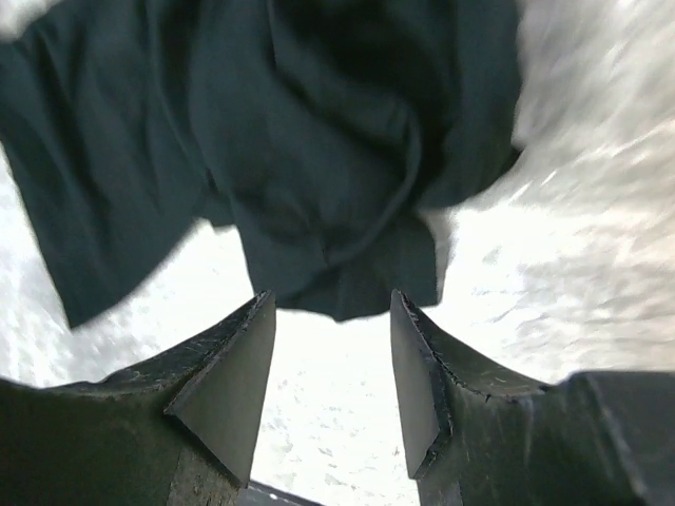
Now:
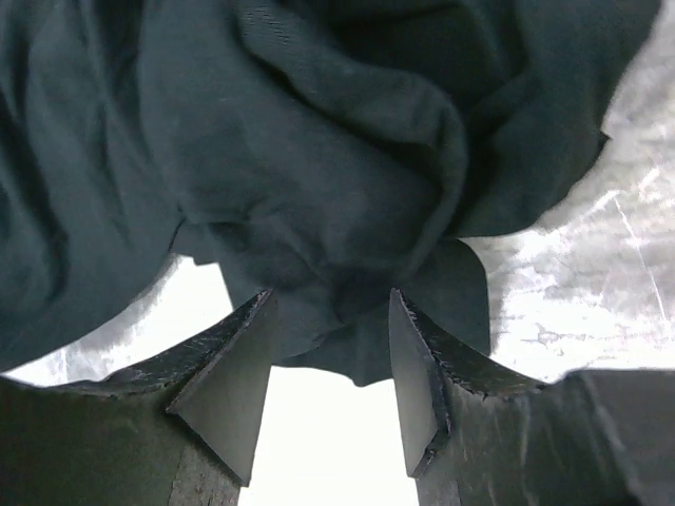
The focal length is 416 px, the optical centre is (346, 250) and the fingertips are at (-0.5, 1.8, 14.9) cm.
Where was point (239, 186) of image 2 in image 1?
[259, 165]
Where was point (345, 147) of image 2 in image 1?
[338, 141]
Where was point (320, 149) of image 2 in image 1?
[321, 141]
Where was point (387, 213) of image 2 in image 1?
[365, 190]
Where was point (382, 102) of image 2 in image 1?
[366, 112]
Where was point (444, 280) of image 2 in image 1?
[404, 244]
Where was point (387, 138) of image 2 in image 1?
[368, 137]
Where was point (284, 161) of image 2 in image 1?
[294, 150]
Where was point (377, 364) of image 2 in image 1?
[353, 304]
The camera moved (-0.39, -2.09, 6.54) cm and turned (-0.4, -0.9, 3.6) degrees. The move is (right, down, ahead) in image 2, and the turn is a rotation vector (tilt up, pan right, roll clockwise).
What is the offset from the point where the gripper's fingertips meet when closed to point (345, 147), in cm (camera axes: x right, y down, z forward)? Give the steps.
In image 1: (338, 141)
Lens distortion: small, but there's too little parallax to triangulate reliably
Estimated depth ≈ 15.2 cm
Right of the camera = (x - centre x) * depth / focal length = (345 - 346) * 15.2 / 416 = 0.0 cm
Down from the camera = (y - centre y) * depth / focal length = (147 - 250) * 15.2 / 416 = -3.8 cm
From the fingertips = (right, down, depth) - fingertips = (0.0, -3.8, 15.2) - (-0.5, 1.8, 14.9) = (0.5, -5.6, 0.3) cm
Between the fingers? no
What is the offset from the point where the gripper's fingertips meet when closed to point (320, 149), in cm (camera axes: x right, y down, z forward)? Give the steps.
In image 1: (321, 141)
Lens distortion: small
Corrected for the turn = (321, 141) rotated by (0.4, 0.9, -3.6) degrees = (321, 140)
Disparity in y = 140 - 149 = -9 px, too small to triangulate
Estimated depth ≈ 15.3 cm
Right of the camera = (x - centre x) * depth / focal length = (320 - 346) * 15.3 / 416 = -1.0 cm
Down from the camera = (y - centre y) * depth / focal length = (149 - 250) * 15.3 / 416 = -3.7 cm
From the fingertips = (right, down, depth) - fingertips = (-1.0, -3.7, 15.3) - (-0.5, 1.8, 14.9) = (-0.5, -5.5, 0.4) cm
Between the fingers? no
